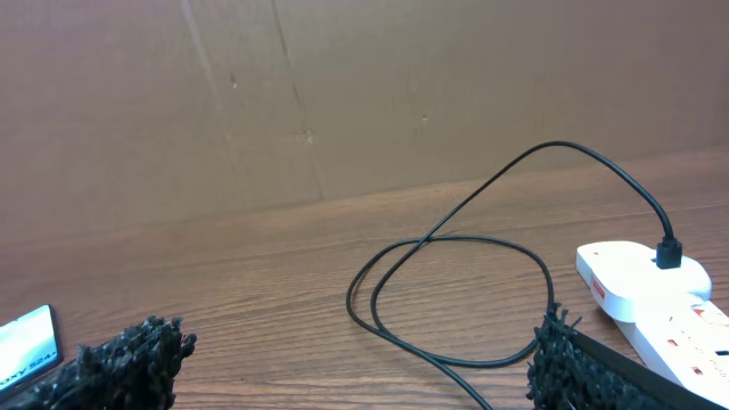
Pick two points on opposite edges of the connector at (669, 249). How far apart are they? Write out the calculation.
Physical size ≈ 2.3 cm
Opposite edges: (669, 238), (669, 268)
Size in the image = 268 − 238 = 30 px
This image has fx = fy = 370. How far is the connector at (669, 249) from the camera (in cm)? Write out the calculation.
Depth = focal length × physical size ÷ size in the image = 370 × 2.3 ÷ 30 = 28.4 cm
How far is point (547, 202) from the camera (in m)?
0.507
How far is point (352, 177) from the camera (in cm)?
64.8
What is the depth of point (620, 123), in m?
0.561
